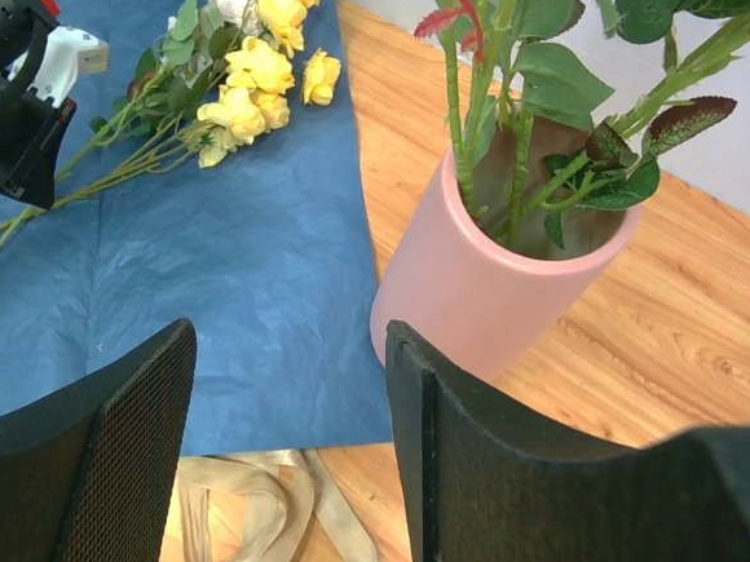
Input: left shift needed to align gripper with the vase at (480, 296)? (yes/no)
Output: no
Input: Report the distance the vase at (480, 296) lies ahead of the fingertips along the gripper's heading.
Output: ~8 centimeters
